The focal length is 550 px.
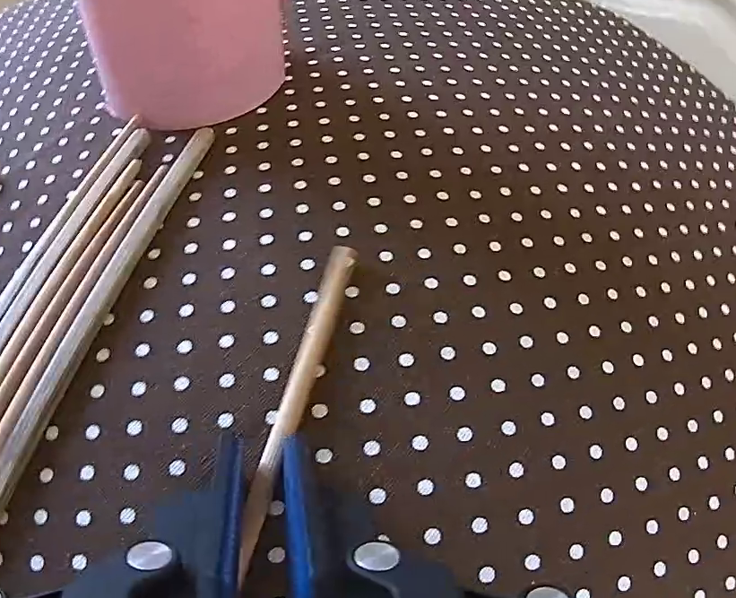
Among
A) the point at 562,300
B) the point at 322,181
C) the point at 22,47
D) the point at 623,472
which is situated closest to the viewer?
the point at 623,472

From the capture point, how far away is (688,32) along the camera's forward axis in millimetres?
453

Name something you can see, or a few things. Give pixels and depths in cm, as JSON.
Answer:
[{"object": "tablecloth", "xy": [573, 260], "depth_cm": 17.8}]

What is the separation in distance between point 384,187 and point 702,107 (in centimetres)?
20.3

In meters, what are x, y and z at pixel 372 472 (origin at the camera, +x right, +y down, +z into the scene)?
(0.002, 0.042, 0.133)

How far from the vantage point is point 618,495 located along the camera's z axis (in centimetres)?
13.3

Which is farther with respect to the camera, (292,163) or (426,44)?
(426,44)

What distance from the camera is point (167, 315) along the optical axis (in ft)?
0.51

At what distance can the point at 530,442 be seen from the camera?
0.459 ft

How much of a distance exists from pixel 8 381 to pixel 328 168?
128 millimetres

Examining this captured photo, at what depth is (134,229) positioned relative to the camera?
166 millimetres

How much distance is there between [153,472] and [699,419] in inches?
6.24

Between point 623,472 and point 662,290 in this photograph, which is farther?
point 662,290

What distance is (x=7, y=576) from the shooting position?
0.341 ft

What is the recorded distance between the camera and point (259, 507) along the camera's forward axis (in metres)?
0.12

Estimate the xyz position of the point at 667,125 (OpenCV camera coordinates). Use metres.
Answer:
(0.150, -0.082, 0.233)

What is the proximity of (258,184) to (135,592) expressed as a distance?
147 mm

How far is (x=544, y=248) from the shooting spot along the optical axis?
179 millimetres
